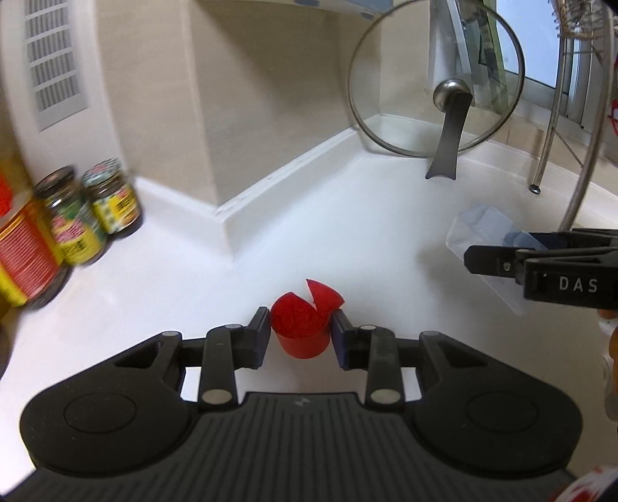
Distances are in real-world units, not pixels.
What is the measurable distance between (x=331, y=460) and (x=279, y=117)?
329 mm

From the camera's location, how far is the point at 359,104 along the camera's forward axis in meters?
0.477

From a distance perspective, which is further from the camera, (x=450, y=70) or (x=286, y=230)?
(x=450, y=70)

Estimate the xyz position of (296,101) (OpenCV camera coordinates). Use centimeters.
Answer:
(-0.8, -17.4, 32.4)

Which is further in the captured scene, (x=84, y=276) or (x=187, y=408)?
(x=84, y=276)

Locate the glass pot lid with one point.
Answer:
(436, 76)

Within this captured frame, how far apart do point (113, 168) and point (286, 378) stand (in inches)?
12.63

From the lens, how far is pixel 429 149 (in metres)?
0.527

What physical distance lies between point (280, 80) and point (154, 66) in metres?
0.140

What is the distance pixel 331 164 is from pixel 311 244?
0.537 feet

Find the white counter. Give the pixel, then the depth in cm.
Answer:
(347,216), 36.6 cm

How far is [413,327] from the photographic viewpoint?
0.763 feet

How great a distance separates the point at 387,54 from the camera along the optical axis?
49.1cm

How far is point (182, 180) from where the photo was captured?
29.3 cm

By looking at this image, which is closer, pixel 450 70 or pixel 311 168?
pixel 311 168

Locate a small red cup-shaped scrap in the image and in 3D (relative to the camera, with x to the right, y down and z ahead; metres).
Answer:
(301, 324), at (0.000, 0.040, 0.139)

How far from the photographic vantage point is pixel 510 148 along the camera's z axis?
0.448 metres

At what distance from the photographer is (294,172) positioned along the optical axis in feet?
1.154

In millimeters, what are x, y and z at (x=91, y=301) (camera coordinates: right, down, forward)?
(-242, 66, 262)

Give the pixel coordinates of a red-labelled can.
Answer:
(22, 255)

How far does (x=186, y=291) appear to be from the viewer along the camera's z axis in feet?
0.902
